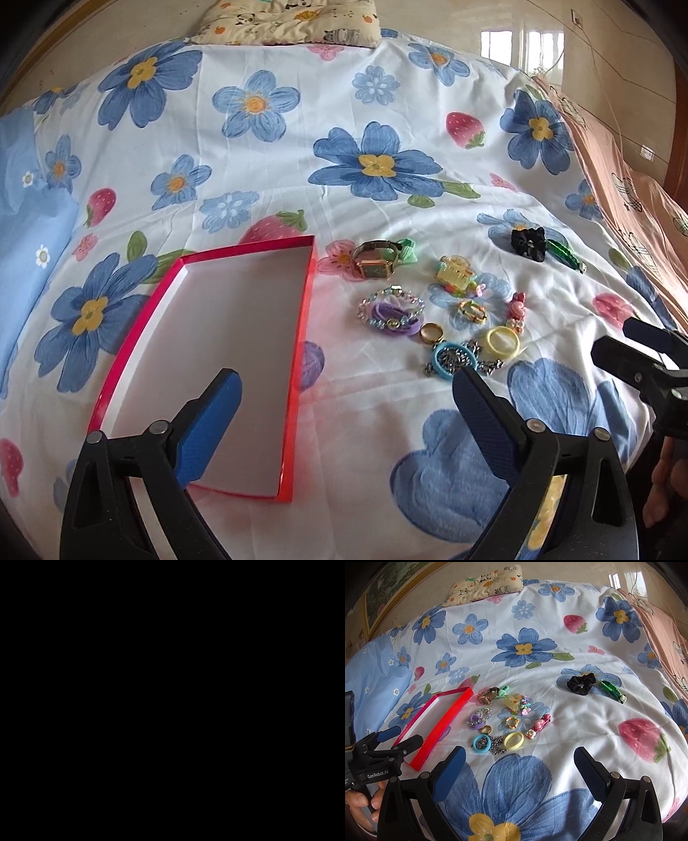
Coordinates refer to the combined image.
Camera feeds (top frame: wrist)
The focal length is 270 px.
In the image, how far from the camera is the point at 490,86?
1.712ft

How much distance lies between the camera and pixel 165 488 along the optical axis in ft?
0.12

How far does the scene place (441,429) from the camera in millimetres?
161

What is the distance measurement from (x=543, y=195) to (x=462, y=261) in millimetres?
515

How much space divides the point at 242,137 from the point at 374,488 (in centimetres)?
59.3

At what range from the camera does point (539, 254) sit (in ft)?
1.01

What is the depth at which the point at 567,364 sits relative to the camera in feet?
0.61

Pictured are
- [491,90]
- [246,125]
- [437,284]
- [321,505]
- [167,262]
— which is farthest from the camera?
[491,90]

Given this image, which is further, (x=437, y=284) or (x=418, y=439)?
(x=437, y=284)

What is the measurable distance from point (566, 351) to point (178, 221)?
23.70 inches

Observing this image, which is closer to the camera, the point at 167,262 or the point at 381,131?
the point at 167,262

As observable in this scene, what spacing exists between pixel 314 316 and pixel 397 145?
0.49 m

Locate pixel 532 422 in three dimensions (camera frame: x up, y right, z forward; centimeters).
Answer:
(-4.4, 6.0, 6.0)

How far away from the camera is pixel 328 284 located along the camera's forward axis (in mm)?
305

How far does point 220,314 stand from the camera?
11.09 inches

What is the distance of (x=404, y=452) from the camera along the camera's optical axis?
151 mm

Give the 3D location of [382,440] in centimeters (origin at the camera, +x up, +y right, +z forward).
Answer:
(-11.1, 2.6, 16.2)
